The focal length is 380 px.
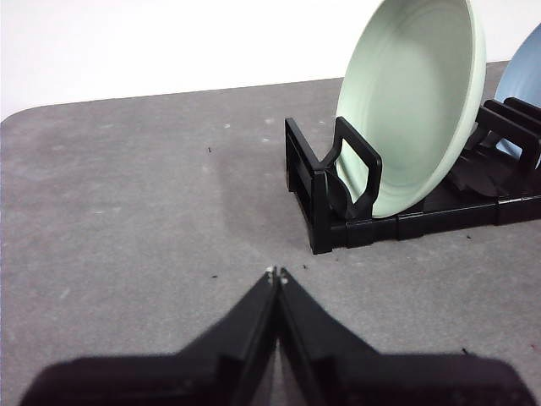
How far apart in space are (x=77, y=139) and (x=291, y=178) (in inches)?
13.51

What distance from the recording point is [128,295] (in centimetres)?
29.2

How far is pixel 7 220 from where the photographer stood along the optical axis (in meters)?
0.386

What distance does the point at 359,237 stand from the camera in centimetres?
32.4

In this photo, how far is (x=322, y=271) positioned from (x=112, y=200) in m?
0.241

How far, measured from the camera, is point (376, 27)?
36.9cm

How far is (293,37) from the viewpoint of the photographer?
0.719 m

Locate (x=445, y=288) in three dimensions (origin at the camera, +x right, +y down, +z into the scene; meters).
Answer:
(0.124, 0.062, 0.285)

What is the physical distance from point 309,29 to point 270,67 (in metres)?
0.099

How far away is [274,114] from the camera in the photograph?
60.9 centimetres

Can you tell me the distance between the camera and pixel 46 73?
26.60 inches

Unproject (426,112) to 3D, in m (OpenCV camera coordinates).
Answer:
(0.121, -0.074, 0.313)

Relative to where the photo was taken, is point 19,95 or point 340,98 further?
point 19,95

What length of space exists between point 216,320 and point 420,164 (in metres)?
0.197

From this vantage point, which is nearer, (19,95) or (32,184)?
(32,184)

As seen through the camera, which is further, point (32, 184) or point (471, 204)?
point (32, 184)

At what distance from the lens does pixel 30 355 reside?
25.2cm
